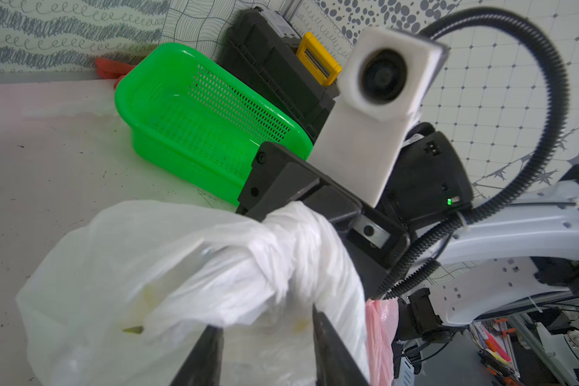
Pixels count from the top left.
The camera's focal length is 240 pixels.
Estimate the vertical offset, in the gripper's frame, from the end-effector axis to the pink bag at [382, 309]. The gripper's vertical error to the pink bag at [382, 309], expressed in its own frame, is 5.9 in down.
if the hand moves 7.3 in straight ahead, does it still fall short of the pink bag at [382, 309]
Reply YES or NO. NO
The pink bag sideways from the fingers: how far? 5.1 in to the right to line up with the pink bag.
